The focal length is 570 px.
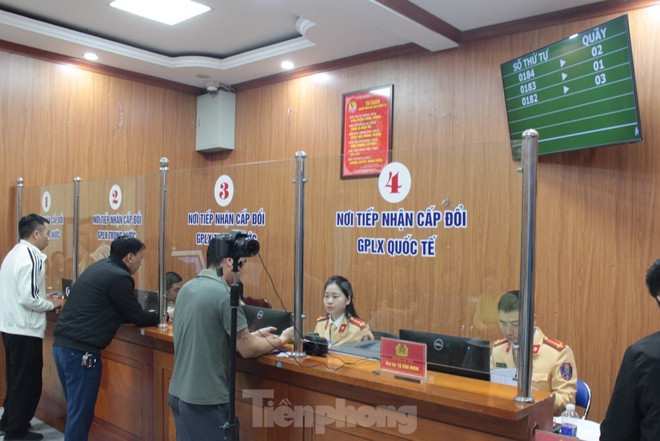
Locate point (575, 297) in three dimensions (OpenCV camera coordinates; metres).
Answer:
(1.51, 0.47, 3.50)

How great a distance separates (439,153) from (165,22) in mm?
2952

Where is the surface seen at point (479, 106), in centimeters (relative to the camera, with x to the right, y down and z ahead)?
(105, -80, 400)

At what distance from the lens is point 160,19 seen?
424 centimetres

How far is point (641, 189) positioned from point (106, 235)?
3.36 meters

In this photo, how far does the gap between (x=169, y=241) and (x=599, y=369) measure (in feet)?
8.79

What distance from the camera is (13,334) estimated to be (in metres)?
3.57

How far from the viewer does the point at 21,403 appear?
142 inches

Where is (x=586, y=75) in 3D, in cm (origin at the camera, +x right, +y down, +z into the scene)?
(143, -80, 316)

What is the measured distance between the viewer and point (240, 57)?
5.03 metres

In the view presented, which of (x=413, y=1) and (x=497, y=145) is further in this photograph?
(x=413, y=1)

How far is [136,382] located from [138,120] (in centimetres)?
294

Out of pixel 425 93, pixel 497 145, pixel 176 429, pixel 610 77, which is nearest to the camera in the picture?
pixel 497 145

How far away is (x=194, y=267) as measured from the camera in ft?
10.9

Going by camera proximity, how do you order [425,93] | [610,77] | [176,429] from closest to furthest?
1. [176,429]
2. [610,77]
3. [425,93]

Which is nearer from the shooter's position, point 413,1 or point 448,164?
point 448,164

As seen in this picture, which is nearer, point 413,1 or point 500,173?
point 500,173

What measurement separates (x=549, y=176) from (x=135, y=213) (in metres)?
2.66

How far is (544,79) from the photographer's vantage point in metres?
3.41

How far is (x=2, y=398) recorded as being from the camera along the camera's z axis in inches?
174

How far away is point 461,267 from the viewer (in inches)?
84.2

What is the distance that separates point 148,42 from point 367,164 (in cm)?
223

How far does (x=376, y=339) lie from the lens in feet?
8.14
